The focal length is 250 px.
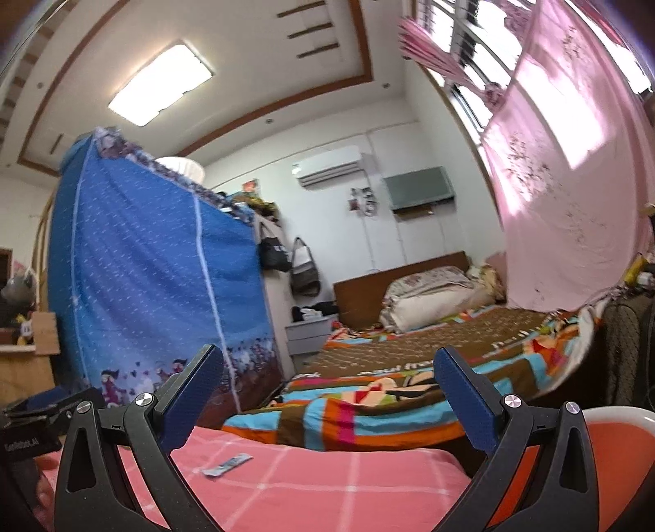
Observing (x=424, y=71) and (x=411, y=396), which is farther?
(x=424, y=71)

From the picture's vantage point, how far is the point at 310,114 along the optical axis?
2828 mm

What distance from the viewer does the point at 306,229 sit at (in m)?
2.785

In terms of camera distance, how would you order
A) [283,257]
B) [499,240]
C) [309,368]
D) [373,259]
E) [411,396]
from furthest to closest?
1. [373,259]
2. [283,257]
3. [499,240]
4. [309,368]
5. [411,396]

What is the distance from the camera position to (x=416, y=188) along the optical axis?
243.9 centimetres

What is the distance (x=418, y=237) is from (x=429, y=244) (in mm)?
143

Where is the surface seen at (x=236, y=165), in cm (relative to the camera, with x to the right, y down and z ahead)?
(-124.0, -150.7, 314.9)

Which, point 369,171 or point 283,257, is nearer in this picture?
point 283,257

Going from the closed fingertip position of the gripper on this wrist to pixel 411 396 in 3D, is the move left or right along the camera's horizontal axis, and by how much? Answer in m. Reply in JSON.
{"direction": "right", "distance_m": 0.220}

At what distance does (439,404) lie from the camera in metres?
0.483

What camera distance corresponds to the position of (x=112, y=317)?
2.148 feet

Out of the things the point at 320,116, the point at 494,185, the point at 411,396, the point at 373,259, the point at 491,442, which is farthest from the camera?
the point at 320,116

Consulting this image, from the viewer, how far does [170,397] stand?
0.074 meters

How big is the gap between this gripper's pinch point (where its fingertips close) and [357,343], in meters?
1.721

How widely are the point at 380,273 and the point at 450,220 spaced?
970 millimetres

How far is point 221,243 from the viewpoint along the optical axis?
1508 millimetres

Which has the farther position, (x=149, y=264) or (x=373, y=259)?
(x=373, y=259)

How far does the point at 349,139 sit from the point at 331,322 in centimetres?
214.7

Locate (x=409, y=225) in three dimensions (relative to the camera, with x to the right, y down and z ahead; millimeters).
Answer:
(887, -499, 2515)

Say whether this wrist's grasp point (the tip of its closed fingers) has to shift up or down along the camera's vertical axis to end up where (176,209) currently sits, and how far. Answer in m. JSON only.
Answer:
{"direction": "up", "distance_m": 0.377}

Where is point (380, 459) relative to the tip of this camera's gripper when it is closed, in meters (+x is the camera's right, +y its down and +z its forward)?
(0.070, 0.202, 0.123)

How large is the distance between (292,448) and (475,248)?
7.925 ft

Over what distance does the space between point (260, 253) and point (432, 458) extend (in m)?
1.948

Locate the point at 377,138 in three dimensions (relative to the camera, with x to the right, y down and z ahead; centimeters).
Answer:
(63.8, -162.3, 268.3)

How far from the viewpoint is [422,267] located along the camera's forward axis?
235.8 cm

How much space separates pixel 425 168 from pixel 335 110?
55.79 inches

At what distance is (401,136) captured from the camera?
2.614 m
